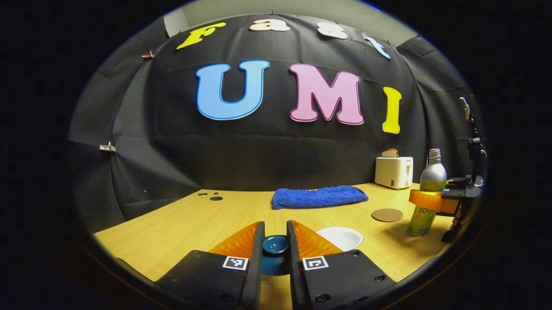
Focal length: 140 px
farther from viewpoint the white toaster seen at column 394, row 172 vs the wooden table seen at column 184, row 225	The white toaster
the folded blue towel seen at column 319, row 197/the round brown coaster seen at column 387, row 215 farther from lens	The folded blue towel
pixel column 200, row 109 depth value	0.502 m
